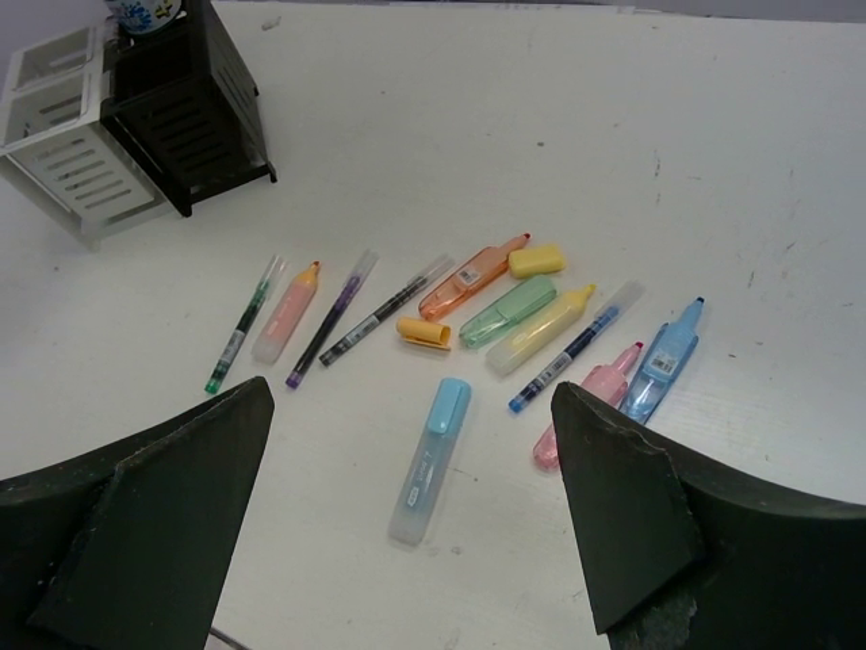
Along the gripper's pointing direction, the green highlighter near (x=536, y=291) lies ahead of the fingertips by 0.209m.
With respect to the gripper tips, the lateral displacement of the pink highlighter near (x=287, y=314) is 0.122m left.
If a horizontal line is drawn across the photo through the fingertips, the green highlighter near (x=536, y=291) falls above it.
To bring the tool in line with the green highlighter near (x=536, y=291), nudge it right.
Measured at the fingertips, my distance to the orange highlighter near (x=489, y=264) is 0.306m.
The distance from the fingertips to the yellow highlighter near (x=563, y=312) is 0.279m.
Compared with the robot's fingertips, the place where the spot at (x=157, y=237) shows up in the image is higher.
